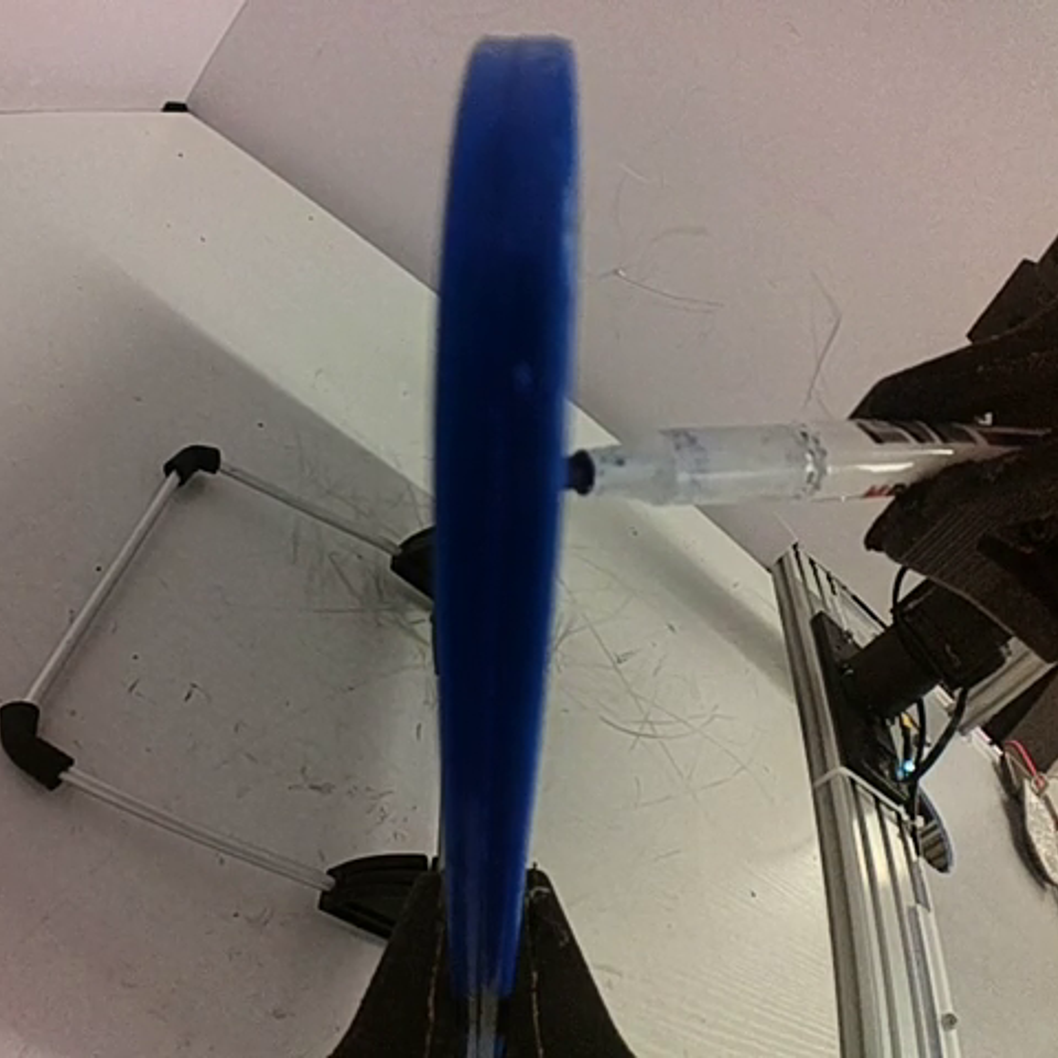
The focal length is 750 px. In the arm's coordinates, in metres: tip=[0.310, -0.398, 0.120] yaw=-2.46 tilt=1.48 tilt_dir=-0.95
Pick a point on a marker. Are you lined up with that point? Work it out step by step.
Marker: at (862, 457)
Going straight down, the gripper lands at: (223, 1053)
Offset right in the picture ~ 0.000 m
Offset up in the picture ~ 0.016 m
Picture right, in the arm's axes = (cos(yaw), sin(yaw)) = (cos(-2.46), sin(-2.46)) = (-0.777, -0.630)
Picture up, in the arm's axes = (-sin(yaw), cos(yaw)) = (0.630, -0.777)
Move = offset right * picture right + offset up * picture up = 0.000 * (-0.777, -0.630) + 0.016 * (0.630, -0.777) = (0.010, -0.012) m
Goal = tip + move = (0.310, -0.398) + (0.010, -0.012) = (0.320, -0.410) m
Length of the move = sqrt(0.010**2 + (-0.012)**2) = 0.016 m
Lined up (within 0.02 m)? 0.016 < 0.02, so yes
